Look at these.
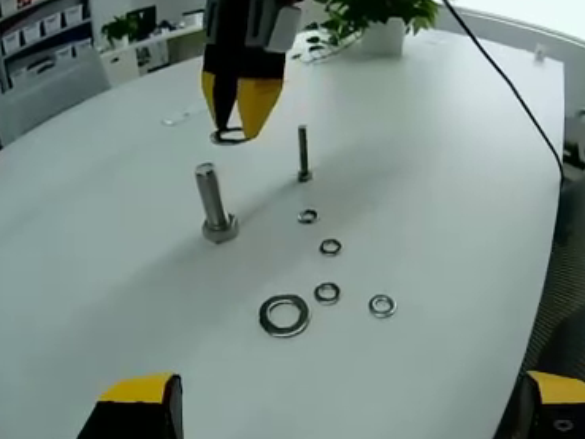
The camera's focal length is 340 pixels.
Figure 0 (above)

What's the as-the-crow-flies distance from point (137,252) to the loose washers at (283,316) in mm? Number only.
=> 159
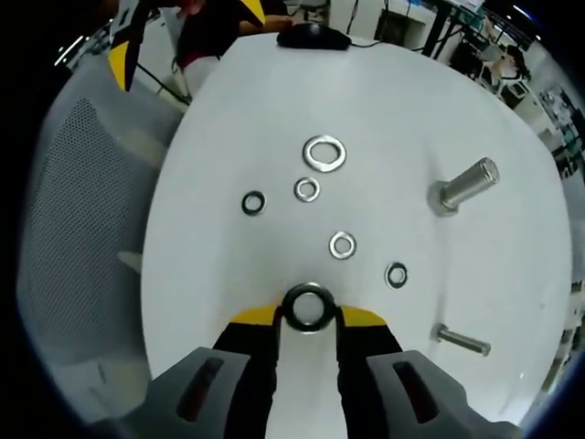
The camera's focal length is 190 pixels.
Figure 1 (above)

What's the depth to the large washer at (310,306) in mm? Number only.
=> 123
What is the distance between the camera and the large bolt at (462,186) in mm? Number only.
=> 101
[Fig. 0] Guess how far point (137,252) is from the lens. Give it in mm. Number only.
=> 292
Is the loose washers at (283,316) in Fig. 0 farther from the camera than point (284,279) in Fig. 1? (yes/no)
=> yes
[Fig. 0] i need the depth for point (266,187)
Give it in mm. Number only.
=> 360
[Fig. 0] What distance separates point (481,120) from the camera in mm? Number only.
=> 509
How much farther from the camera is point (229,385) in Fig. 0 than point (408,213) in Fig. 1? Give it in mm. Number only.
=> 49
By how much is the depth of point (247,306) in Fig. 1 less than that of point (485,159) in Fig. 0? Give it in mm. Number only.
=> 266
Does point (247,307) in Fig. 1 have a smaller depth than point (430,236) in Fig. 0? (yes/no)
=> yes
